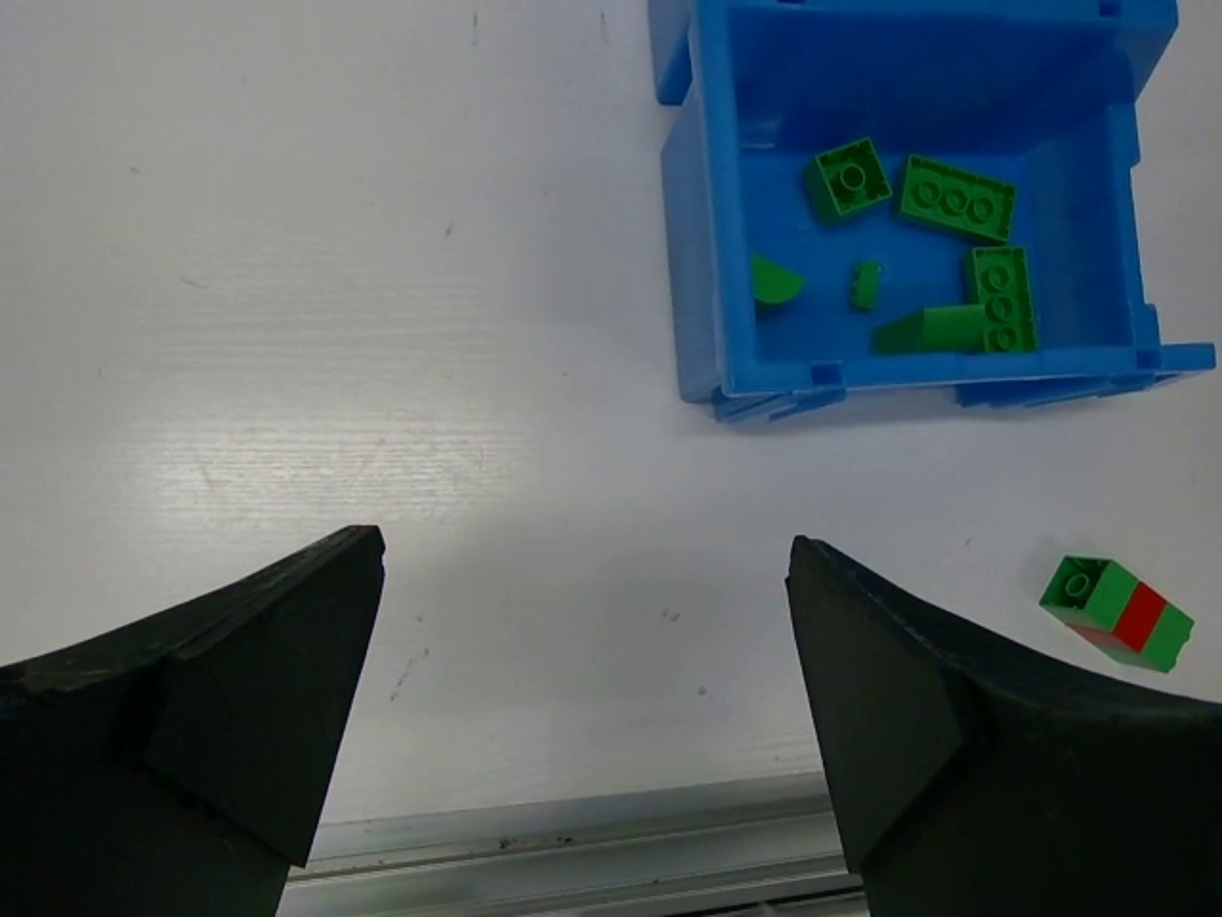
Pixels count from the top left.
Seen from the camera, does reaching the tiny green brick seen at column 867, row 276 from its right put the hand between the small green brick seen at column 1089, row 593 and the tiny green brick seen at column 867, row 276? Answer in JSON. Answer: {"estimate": "yes"}
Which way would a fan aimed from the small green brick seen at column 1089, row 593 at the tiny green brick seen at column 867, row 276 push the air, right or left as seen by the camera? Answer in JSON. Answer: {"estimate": "left"}
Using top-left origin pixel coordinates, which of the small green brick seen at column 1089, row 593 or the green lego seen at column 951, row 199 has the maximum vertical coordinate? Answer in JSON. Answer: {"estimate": "the small green brick"}
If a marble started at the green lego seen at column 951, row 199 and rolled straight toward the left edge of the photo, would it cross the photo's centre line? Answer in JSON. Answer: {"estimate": "yes"}
